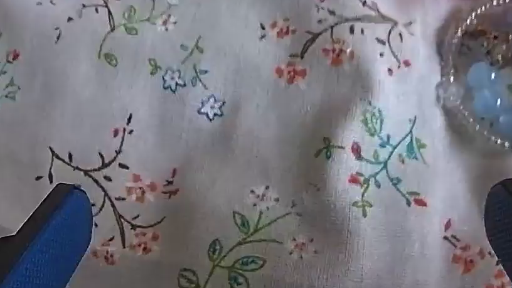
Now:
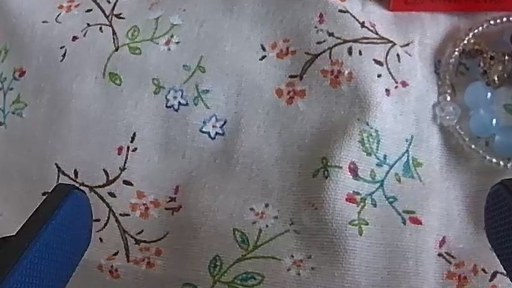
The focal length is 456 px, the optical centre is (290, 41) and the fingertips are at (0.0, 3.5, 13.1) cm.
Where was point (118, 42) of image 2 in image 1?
[114, 23]
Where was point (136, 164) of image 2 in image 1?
[132, 146]
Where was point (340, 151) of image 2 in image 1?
[342, 131]
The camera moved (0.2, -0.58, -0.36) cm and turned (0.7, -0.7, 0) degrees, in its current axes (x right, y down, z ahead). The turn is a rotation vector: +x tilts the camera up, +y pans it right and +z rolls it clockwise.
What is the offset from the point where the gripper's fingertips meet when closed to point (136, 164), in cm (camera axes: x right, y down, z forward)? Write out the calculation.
Match in image 1: (132, 146)
Lens distortion: too large to triangulate
Estimated depth ~ 15.7 cm
Right of the camera ~ -5.7 cm
Down from the camera ~ 4.5 cm
From the fingertips = (right, down, depth) - fingertips = (-5.7, 4.5, 15.7) - (0.0, 3.5, 13.1) = (-5.7, 1.0, 2.6) cm
Is that point where the fingertips would close? no
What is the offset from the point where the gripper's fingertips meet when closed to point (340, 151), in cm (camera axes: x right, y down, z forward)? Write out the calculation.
Match in image 1: (342, 131)
Lens distortion: too large to triangulate
Estimated depth ~ 15.6 cm
Right of the camera = (x - centre x) * depth / focal length = (340 - 290) * 15.6 / 456 = 1.7 cm
Down from the camera = (y - centre y) * depth / focal length = (151 - 41) * 15.6 / 456 = 3.8 cm
From the fingertips = (right, down, depth) - fingertips = (1.7, 3.8, 15.6) - (0.0, 3.5, 13.1) = (1.7, 0.3, 2.5) cm
Is that point where the fingertips would close? no
